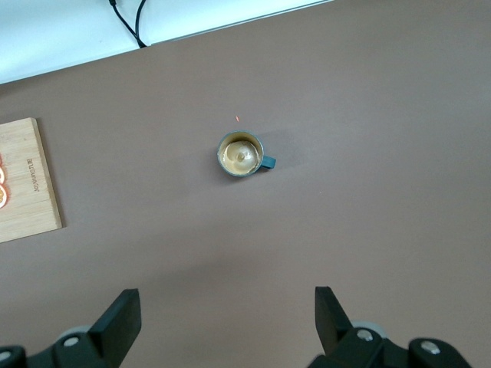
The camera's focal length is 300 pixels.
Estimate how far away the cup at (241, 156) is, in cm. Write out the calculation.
Physical size ≈ 8.7 cm
Edges: (225, 170), (260, 142)
Size in the image = √((260 − 225)² + (170 − 142)²) = 45 px
Distance from the camera = focal length × physical size ÷ size in the image = 300 × 8.7 ÷ 45 = 58.0 cm
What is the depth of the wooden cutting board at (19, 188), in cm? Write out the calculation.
Physical size ≈ 23.5 cm
Edges: (4, 123), (31, 234)
Size in the image = √((31 − 4)² + (234 − 123)²) = 114 px
Distance from the camera = focal length × physical size ÷ size in the image = 300 × 23.5 ÷ 114 = 61.8 cm
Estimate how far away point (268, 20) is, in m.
0.617
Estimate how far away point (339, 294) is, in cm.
62.3
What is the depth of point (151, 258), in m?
0.627
